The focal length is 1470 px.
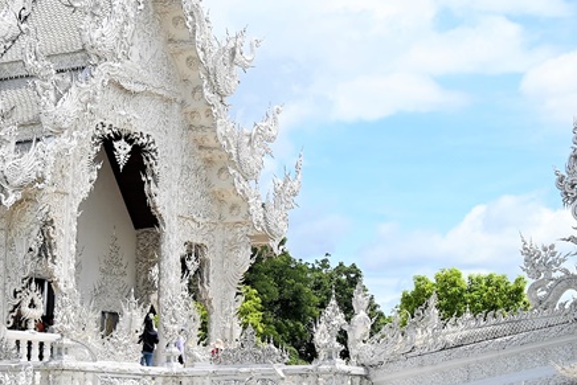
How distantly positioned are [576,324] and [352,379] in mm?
2838

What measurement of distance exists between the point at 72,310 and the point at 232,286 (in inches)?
151

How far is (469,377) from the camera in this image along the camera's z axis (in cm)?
1669

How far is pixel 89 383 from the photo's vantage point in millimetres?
18242

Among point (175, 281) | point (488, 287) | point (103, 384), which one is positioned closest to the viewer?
point (103, 384)

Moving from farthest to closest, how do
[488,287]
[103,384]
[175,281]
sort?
[488,287] → [175,281] → [103,384]

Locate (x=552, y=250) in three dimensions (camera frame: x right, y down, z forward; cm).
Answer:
(311, 69, 1720)

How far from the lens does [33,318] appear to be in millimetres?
19978

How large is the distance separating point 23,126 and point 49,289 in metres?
3.60

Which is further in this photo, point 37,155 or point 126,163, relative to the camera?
point 126,163

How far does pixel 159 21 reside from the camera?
73.3 ft

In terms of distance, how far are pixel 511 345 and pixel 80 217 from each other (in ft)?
28.9

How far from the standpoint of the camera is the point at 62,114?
1996 centimetres

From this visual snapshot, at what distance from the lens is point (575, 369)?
1437 cm

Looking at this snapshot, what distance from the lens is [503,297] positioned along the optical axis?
42.8 meters

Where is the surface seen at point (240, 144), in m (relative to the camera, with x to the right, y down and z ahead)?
(-0.74, -0.74, 22.64)

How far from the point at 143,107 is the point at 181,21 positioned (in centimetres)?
149

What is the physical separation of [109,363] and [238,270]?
4.75 m

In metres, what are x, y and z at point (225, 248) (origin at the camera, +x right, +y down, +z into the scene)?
(-0.98, 0.87, 23.20)

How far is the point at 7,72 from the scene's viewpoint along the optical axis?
2186 centimetres

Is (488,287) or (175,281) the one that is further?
(488,287)

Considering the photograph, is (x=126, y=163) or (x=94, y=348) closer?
(x=94, y=348)

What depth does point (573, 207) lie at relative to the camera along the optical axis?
58.4 feet
